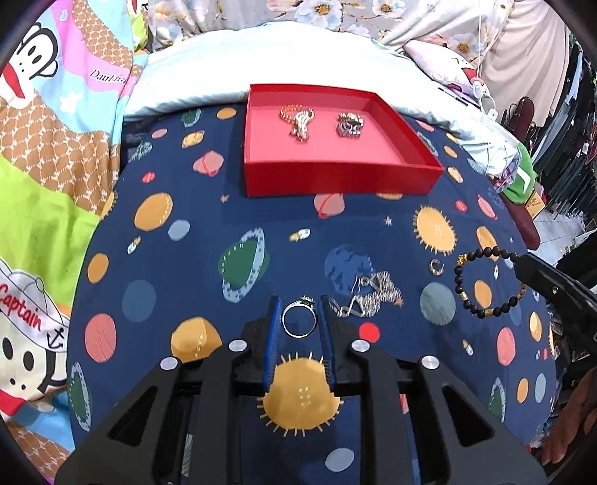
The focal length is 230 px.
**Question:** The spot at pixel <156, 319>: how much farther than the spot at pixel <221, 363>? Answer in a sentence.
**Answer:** Taking the spot at pixel <221, 363> as the reference, the spot at pixel <156, 319> is farther away by 9.9 cm.

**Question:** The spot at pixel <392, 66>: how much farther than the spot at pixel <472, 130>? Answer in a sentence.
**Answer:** Taking the spot at pixel <472, 130> as the reference, the spot at pixel <392, 66> is farther away by 20.8 cm.

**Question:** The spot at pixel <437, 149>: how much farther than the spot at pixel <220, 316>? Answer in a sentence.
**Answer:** Taking the spot at pixel <220, 316> as the reference, the spot at pixel <437, 149> is farther away by 19.0 cm.

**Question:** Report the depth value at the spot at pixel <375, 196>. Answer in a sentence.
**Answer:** The spot at pixel <375, 196> is at a depth of 26.6 cm.

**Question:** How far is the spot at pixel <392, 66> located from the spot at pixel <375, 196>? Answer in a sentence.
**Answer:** distance from the spot at pixel <392, 66> to the spot at pixel <375, 196> is roughly 78.8 cm

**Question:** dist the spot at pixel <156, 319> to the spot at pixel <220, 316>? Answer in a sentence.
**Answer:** distance from the spot at pixel <156, 319> to the spot at pixel <220, 316> is roughly 6.1 cm

